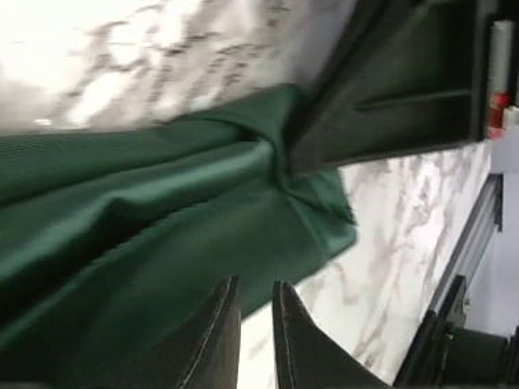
Does the end effector need a leftward or rightward shift to align with the cloth @ [8, 259]? Answer in JSON.
Answer: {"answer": "left"}
